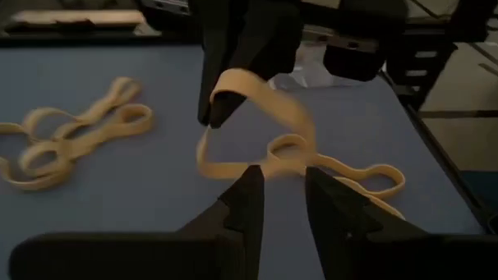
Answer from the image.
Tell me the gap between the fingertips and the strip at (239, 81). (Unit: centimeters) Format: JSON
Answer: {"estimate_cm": 7.4}
